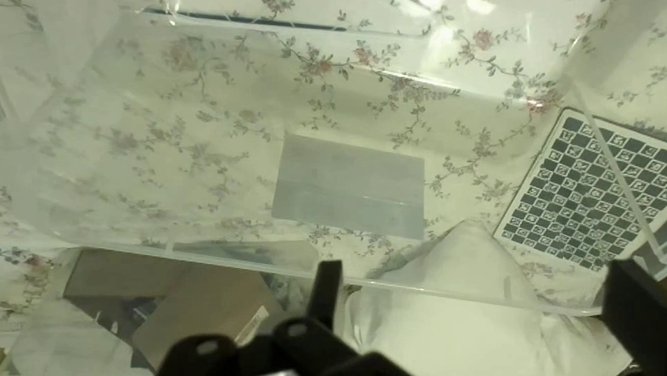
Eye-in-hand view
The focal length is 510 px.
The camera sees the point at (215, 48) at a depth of 0.616 meters.
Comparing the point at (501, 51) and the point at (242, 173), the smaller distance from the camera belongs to the point at (501, 51).
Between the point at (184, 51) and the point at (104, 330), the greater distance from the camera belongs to the point at (104, 330).
